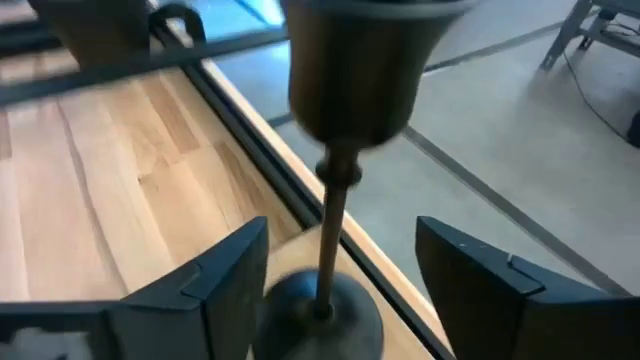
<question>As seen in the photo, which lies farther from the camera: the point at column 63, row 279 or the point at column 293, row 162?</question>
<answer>point at column 293, row 162</answer>
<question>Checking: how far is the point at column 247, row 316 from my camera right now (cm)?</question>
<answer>8.3</answer>
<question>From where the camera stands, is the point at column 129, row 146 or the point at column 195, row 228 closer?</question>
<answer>point at column 195, row 228</answer>
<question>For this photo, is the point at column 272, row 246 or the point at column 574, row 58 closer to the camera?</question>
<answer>point at column 272, row 246</answer>
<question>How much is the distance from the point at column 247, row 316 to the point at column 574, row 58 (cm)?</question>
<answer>319.1</answer>
